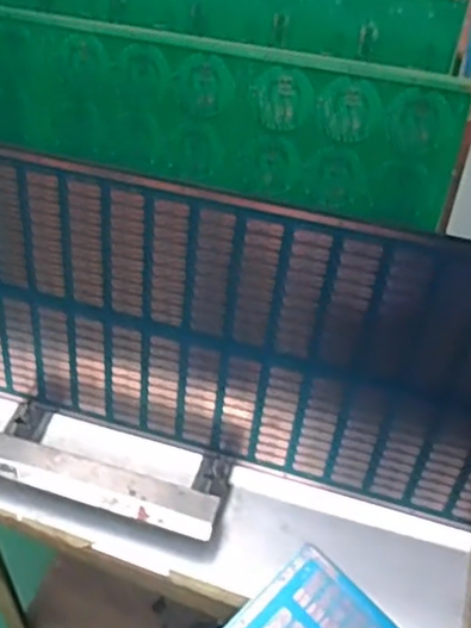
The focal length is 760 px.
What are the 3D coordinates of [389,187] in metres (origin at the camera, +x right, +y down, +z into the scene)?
(0.108, -0.090, 0.556)

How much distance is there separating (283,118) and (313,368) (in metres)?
0.179

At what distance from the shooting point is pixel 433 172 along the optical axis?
545mm

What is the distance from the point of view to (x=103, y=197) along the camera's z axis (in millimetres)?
497

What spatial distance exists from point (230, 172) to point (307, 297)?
12.7cm

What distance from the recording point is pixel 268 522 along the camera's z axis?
61.8 cm

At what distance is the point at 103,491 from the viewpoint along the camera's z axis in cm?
59.1

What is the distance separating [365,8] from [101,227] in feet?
0.845

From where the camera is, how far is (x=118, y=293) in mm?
547

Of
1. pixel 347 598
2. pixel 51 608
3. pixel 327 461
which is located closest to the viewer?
pixel 347 598

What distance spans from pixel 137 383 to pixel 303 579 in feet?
0.674

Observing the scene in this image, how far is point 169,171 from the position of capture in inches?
22.89

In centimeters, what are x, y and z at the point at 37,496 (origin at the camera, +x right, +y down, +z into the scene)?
(-16.1, 14.8, 61.1)

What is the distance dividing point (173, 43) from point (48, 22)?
3.94 inches

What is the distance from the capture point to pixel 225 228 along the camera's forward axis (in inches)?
19.25

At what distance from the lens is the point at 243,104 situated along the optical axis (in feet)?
1.802

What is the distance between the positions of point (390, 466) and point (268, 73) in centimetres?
30.1

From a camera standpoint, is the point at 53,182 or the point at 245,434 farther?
the point at 245,434

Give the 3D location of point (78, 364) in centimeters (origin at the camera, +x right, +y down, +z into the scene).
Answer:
(-12.7, 4.0, 60.6)

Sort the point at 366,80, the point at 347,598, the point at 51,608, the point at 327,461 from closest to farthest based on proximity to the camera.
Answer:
1. the point at 347,598
2. the point at 366,80
3. the point at 327,461
4. the point at 51,608

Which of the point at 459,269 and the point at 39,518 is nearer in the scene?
the point at 459,269

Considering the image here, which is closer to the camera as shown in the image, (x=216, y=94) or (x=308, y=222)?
(x=308, y=222)

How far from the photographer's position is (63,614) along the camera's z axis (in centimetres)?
88.5
